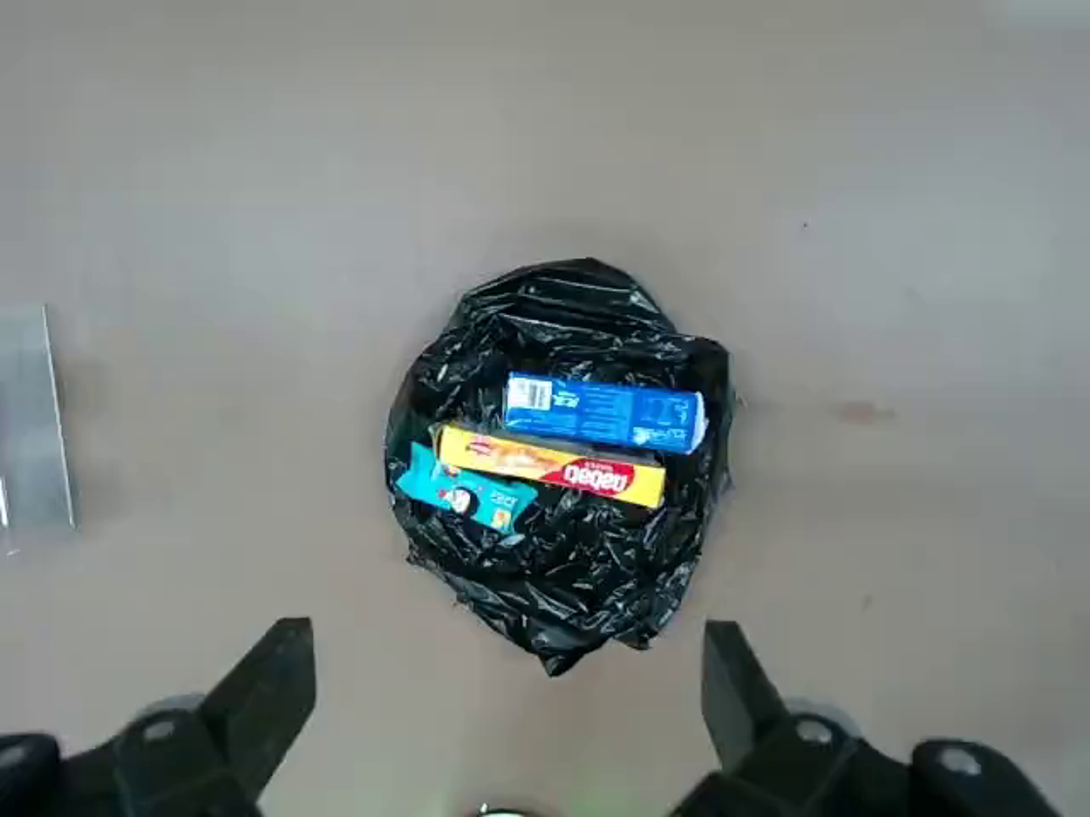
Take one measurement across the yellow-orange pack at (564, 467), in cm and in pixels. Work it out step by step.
True size: about 20.4 cm
Edges: (435, 443), (662, 486)
Size in the image = sqrt((662 - 435)^2 + (486 - 443)^2) = 231 px
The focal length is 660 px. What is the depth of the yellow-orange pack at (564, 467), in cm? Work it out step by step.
Depth = focal length * true size / size in the image = 660 * 20.4 / 231 = 58.3 cm
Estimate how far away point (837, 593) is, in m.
0.697
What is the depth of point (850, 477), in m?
0.678
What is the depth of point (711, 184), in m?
0.636
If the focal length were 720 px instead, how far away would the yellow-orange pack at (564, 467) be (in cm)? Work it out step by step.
Depth = focal length * true size / size in the image = 720 * 20.4 / 231 = 63.6 cm
